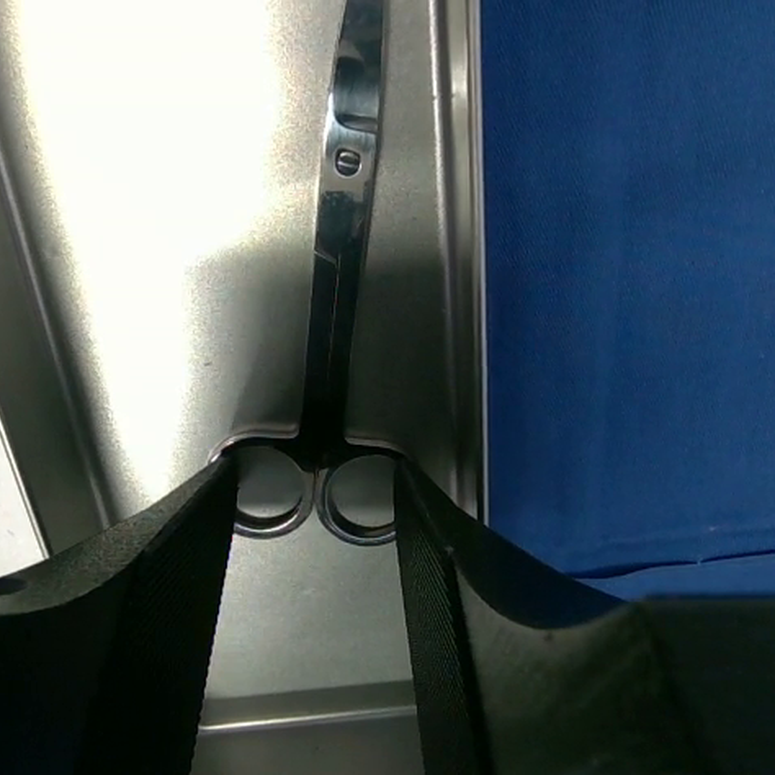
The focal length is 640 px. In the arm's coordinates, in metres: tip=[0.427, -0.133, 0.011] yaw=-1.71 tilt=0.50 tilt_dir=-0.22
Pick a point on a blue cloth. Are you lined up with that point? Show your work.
Blue cloth: at (674, 139)
Spot straight below the gripper: (310, 470)
Offset right in the image ≈ 0.071 m
Offset up in the image ≈ 0.074 m
Image right, in the arm's axes = (cos(yaw), sin(yaw)) = (cos(-1.71), sin(-1.71)) = (-0.139, -0.990)
Image up, in the arm's axes = (-sin(yaw), cos(yaw)) = (0.990, -0.139)
Move = offset right × image right + offset up × image up = 0.071 × (-0.139, -0.990) + 0.074 × (0.990, -0.139) = (0.063, -0.081) m
Goal = tip + move = (0.427, -0.133) + (0.063, -0.081) = (0.490, -0.214) m
Distance to move = √(0.063² + (-0.081)²) = 0.103 m
Lined up (within 0.02 m)? 0.103 ≥ 0.02, so no
